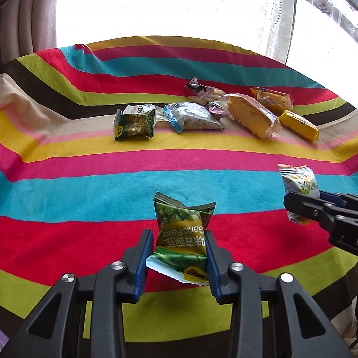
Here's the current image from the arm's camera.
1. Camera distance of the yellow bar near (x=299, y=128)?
Roughly 31.6 centimetres.
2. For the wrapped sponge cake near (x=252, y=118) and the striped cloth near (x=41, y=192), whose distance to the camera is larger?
The wrapped sponge cake, by depth.
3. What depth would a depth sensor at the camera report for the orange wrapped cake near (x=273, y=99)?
It's roughly 36.1 centimetres from the lens.
